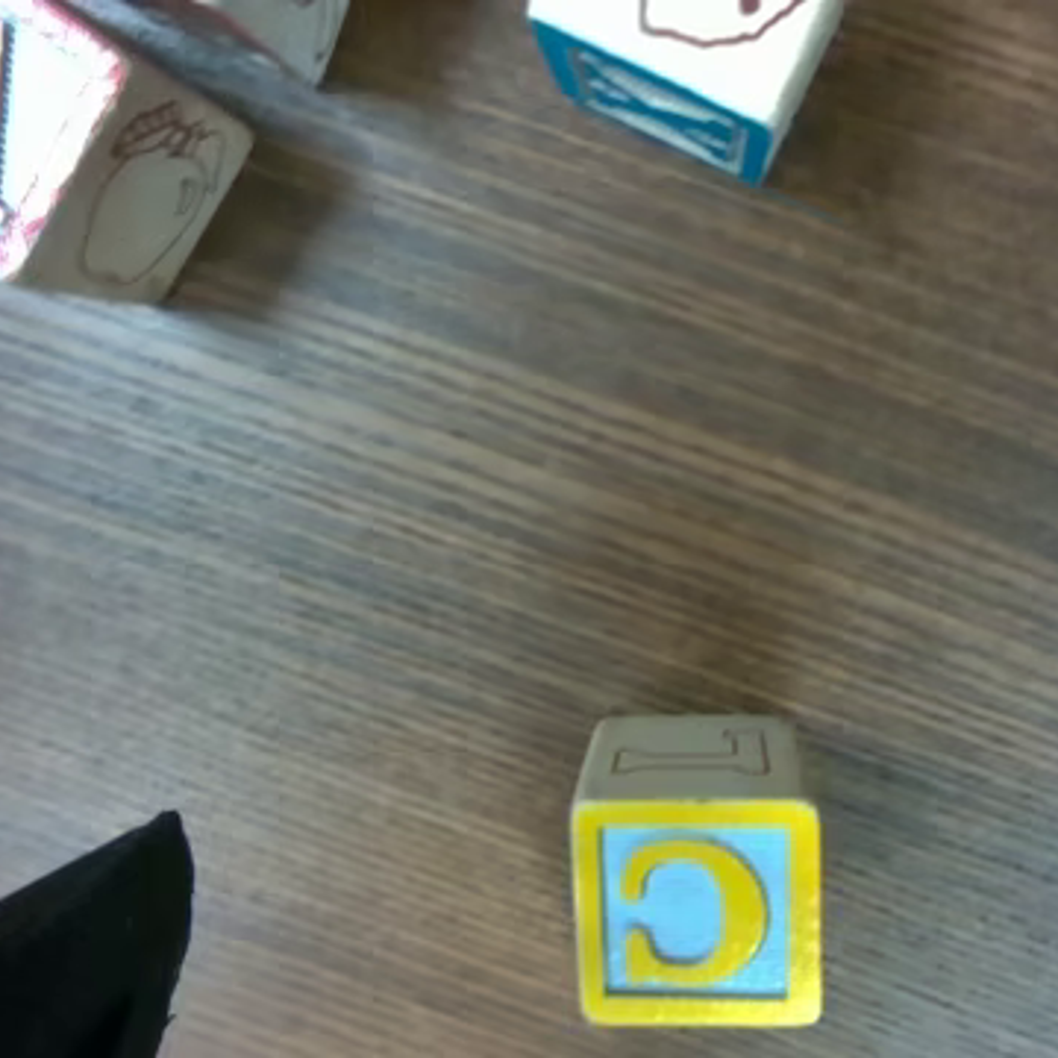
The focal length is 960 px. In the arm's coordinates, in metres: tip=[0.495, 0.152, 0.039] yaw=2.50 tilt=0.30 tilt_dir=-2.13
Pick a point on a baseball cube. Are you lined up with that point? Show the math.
Baseball cube: at (692, 812)
Spot straight below the gripper: (649, 803)
Gap right in the image ~ 0.005 m
Gap up in the image ~ 0.000 m
Image right, in the arm's axes = (cos(yaw), sin(yaw)) = (cos(2.50), sin(2.50)) = (-0.801, 0.598)
Image up, in the arm's axes = (-sin(yaw), cos(yaw)) = (-0.598, -0.801)
Move = gap right * image right + gap up * image up = 0.005 * (-0.801, 0.598) + 0.000 * (-0.598, -0.801) = (-0.004, 0.003) m
Goal = tip + move = (0.495, 0.152) + (-0.004, 0.003) = (0.491, 0.155) m
Distance to move = sqrt((-0.004)**2 + 0.003**2) = 0.005 m
Lined up (within 0.02 m)? 0.005 < 0.02, so yes
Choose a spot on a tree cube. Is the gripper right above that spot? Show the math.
Tree cube: at (692, 69)
Spot straight below the gripper: (649, 803)
Gap right in the image ~ 0.004 m
Gap up in the image ~ 0.082 m
Image right, in the arm's axes = (cos(yaw), sin(yaw)) = (cos(2.50), sin(2.50)) = (-0.801, 0.598)
Image up, in the arm's axes = (-sin(yaw), cos(yaw)) = (-0.598, -0.801)
Move = gap right * image right + gap up * image up = 0.004 * (-0.801, 0.598) + 0.082 * (-0.598, -0.801) = (-0.052, -0.063) m
Goal = tip + move = (0.495, 0.152) + (-0.052, -0.063) = (0.443, 0.089) m
Distance to move = sqrt((-0.052)**2 + (-0.063)**2) = 0.082 m
Lined up (within 0.02 m)? 0.082 >= 0.02, so no
